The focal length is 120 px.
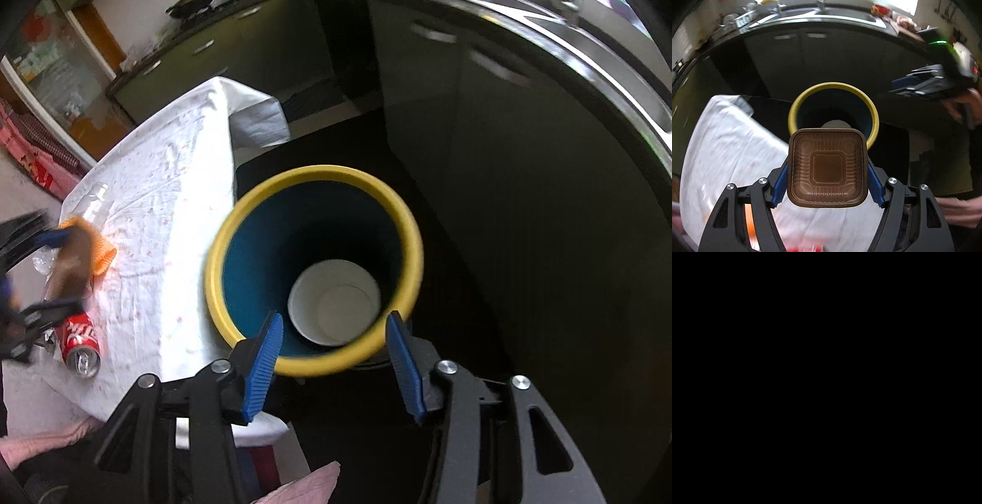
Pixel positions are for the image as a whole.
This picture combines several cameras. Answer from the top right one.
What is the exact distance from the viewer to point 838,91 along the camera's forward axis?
33.5 centimetres

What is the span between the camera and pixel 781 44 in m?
0.469

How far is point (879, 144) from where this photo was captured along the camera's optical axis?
2.889ft

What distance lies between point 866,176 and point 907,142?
3.466 ft

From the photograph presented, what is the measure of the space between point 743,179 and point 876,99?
76.3 cm

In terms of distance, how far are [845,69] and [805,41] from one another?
0.823 feet

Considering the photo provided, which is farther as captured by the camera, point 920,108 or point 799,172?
point 920,108

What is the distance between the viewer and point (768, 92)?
916 millimetres

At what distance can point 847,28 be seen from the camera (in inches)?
13.70

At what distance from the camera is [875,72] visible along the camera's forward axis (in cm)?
51.5

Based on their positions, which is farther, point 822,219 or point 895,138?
point 895,138

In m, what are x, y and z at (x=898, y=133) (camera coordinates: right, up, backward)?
(0.635, -0.051, -0.908)

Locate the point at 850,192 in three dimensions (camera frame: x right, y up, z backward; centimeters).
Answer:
(1.9, -4.9, -8.2)

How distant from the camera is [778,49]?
50.1 centimetres

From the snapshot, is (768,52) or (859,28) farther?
(768,52)

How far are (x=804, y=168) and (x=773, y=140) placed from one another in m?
0.173

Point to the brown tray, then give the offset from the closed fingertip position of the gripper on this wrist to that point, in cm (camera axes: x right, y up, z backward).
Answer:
[827,168], offset (0.2, 0.4, 4.3)

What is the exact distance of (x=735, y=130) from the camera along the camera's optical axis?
9.01 inches
